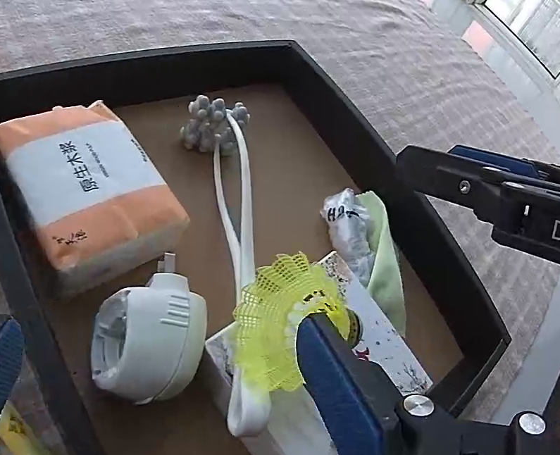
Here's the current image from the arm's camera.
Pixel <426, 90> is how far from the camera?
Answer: 60.3cm
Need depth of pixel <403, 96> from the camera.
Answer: 55.4cm
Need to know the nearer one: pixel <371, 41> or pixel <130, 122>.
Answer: Pixel <130, 122>
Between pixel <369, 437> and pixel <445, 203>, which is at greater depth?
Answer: Pixel <445, 203>
